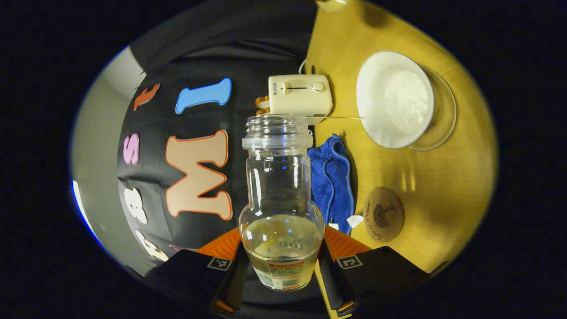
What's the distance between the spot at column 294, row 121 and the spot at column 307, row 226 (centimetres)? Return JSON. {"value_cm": 7.2}
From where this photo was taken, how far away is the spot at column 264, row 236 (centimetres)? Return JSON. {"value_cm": 7.6}
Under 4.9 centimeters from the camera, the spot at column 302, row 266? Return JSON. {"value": false}
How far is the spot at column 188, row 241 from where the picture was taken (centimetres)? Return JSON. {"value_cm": 42.6}
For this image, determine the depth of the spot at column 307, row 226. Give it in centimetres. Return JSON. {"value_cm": 8.0}
